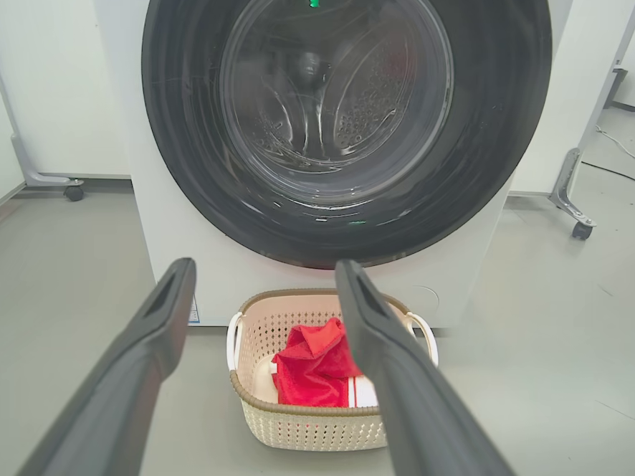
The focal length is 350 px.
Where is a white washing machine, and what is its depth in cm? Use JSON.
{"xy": [331, 84], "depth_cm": 48.1}
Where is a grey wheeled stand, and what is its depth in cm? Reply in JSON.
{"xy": [585, 224], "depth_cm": 95.8}
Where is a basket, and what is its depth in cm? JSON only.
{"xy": [302, 428], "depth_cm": 40.9}
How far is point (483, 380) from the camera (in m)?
0.581
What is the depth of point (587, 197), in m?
1.205
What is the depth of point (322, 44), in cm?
45.1
